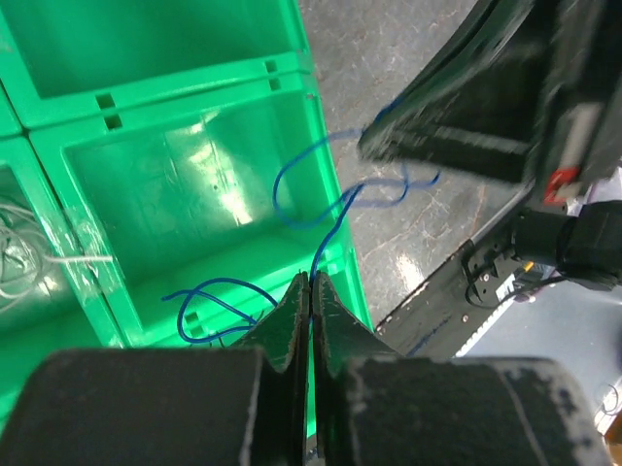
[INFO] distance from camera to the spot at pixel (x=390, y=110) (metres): 0.178
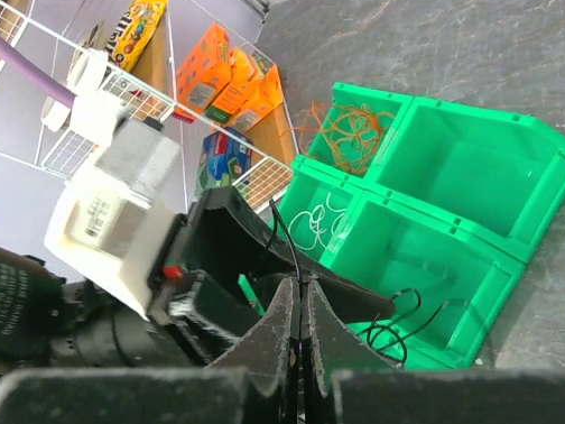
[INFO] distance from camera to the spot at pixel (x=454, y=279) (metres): 0.471
